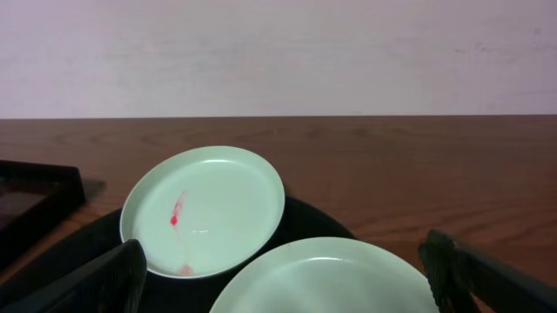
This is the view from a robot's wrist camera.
The real-world distance between the spot at x=114, y=17 and the spot at x=241, y=229 is approximately 19.3 in.
The spot at x=326, y=279 has a depth from the camera of 10.1 in.
The straight-line distance between the spot at x=178, y=90 and the spot at x=201, y=49 is 4.1 in.
Measured from the camera, the spot at x=201, y=49 is 21.7 in away.
The range from the camera to the spot at x=114, y=17 is 21.0 in.
Comparing the spot at x=228, y=33 and the spot at x=64, y=103, the smaller distance from the camera belongs to the spot at x=228, y=33.
The depth offset of the spot at x=178, y=90 relative to the spot at x=241, y=229 is 11.2 in.
